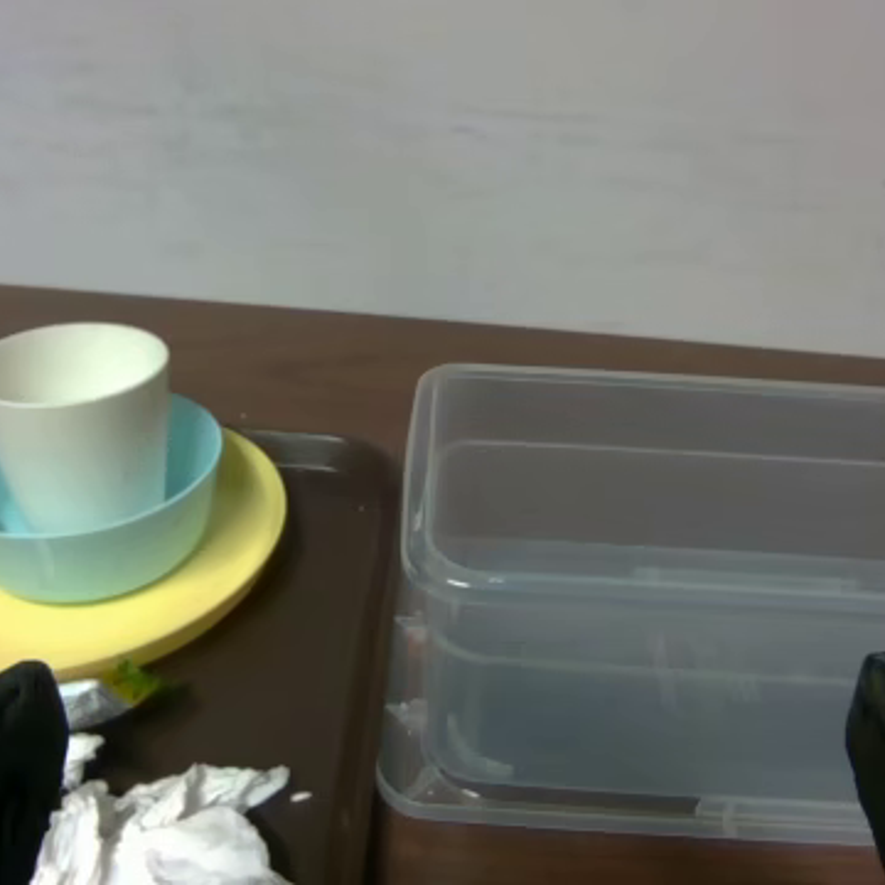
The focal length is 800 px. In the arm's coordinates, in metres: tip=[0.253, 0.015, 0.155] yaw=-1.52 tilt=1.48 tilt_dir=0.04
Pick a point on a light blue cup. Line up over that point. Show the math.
Light blue cup: at (84, 566)
Going straight down, the gripper lands: below the picture
Gap right in the picture ~ -0.133 m
Gap up in the picture ~ 0.177 m
Picture right, in the arm's axes = (cos(yaw), sin(yaw)) = (cos(-1.52), sin(-1.52)) = (0.051, -0.999)
Picture up, in the arm's axes = (-sin(yaw), cos(yaw)) = (0.999, 0.051)
Move = gap right * picture right + gap up * picture up = -0.133 * (0.051, -0.999) + 0.177 * (0.999, 0.051) = (0.170, 0.142) m
Goal = tip + move = (0.253, 0.015) + (0.170, 0.142) = (0.423, 0.157) m
Length of the move = sqrt(0.170**2 + 0.142**2) = 0.222 m
Lined up already (within 0.02 m)? 0.222 >= 0.02, so no
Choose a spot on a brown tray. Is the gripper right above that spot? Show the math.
Brown tray: at (276, 699)
Going straight down, the gripper lands: below the picture
Gap right in the picture ~ -0.055 m
Gap up in the picture ~ 0.141 m
Picture right, in the arm's axes = (cos(yaw), sin(yaw)) = (cos(-1.52), sin(-1.52)) = (0.051, -0.999)
Picture up, in the arm's axes = (-sin(yaw), cos(yaw)) = (0.999, 0.051)
Move = gap right * picture right + gap up * picture up = -0.055 * (0.051, -0.999) + 0.141 * (0.999, 0.051) = (0.138, 0.062) m
Goal = tip + move = (0.253, 0.015) + (0.138, 0.062) = (0.391, 0.077) m
Length of the move = sqrt(0.138**2 + 0.062**2) = 0.151 m
Lined up (within 0.02 m)? 0.151 >= 0.02, so no
